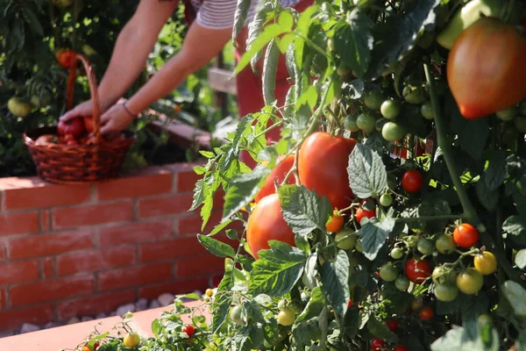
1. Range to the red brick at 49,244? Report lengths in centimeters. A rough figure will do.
That's 286 centimeters.
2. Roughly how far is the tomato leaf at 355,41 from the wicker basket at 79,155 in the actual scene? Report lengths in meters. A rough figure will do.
Close to 1.59 meters.
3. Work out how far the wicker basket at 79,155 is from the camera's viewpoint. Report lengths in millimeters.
Estimated at 2770 millimeters.
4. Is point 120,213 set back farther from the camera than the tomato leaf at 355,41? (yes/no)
Yes.
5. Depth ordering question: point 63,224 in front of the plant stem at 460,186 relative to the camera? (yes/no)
No.
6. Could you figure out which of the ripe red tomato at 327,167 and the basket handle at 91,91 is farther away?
The basket handle is further.
